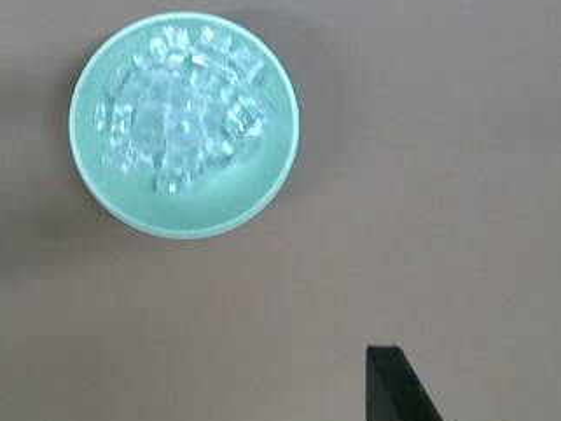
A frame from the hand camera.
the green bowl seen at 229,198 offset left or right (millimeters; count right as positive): 24
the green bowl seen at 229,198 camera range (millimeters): 424
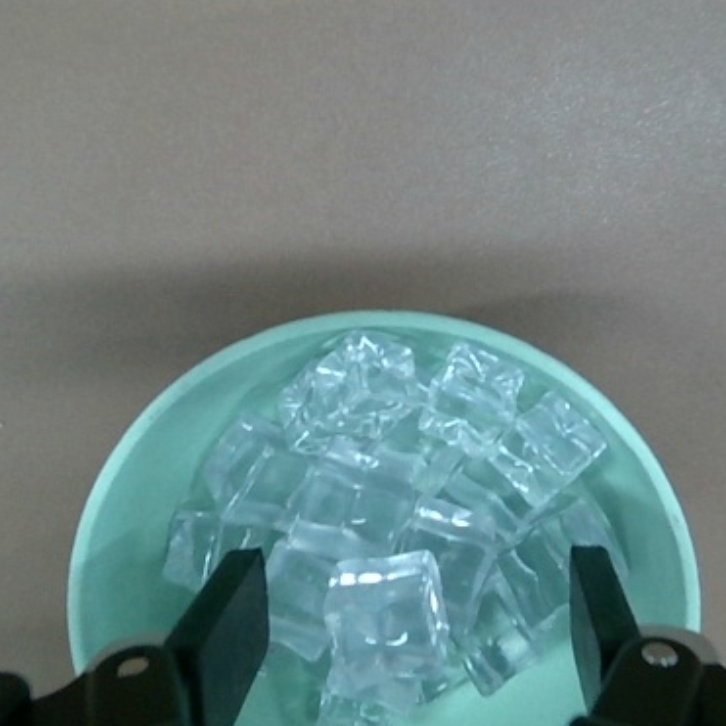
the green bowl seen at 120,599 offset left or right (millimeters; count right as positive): -67
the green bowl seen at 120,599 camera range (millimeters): 169
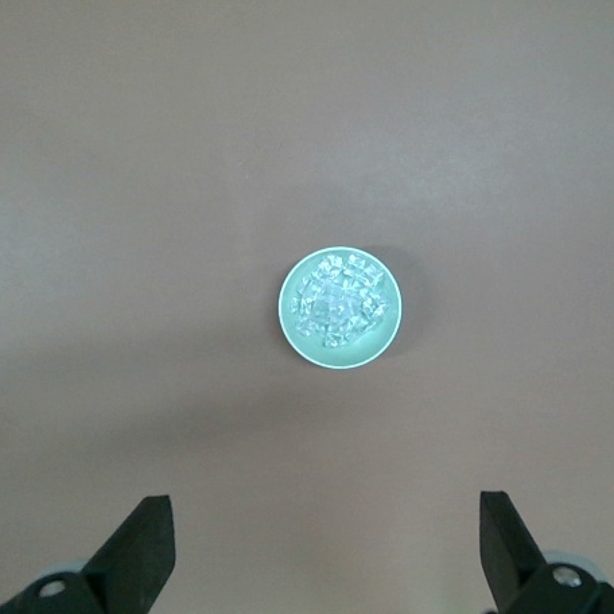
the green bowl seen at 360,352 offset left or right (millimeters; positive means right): 14
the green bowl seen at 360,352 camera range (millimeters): 596
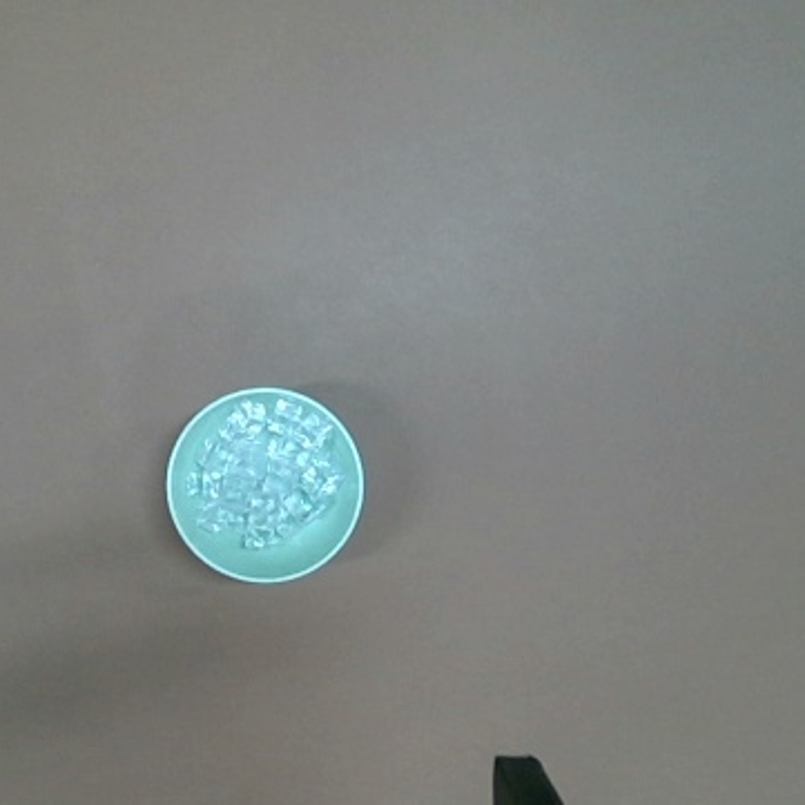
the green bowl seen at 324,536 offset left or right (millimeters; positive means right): 34
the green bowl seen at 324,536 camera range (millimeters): 611
